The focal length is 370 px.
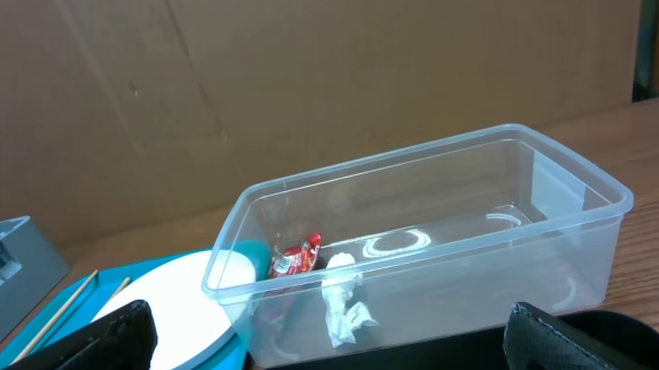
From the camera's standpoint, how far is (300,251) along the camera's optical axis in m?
0.433

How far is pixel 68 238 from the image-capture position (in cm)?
66.8

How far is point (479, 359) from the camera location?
0.809 ft

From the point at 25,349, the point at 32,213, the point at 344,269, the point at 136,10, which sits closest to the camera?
the point at 344,269

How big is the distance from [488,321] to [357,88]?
1.287 feet

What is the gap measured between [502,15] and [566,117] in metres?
0.207

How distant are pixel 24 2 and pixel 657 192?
81.8 cm

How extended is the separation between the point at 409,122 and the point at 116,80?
0.460 m

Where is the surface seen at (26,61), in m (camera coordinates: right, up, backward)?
(-0.447, 0.182, -0.535)

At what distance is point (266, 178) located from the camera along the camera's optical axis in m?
0.631

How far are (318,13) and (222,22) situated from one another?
0.455 feet

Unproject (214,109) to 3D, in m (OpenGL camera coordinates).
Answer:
(-0.181, 0.120, -0.577)

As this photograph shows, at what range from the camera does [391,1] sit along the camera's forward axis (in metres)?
0.522

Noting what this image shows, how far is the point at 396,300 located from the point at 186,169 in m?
0.465

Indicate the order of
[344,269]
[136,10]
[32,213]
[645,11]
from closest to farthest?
[344,269]
[136,10]
[645,11]
[32,213]

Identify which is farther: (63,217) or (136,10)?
(63,217)

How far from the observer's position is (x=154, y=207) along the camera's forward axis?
647 millimetres

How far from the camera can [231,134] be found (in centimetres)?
59.5

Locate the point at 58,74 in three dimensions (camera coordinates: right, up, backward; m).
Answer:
(-0.407, 0.167, -0.545)

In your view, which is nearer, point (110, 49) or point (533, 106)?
point (110, 49)

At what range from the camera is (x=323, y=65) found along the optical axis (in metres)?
0.555

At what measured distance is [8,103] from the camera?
56.1 centimetres
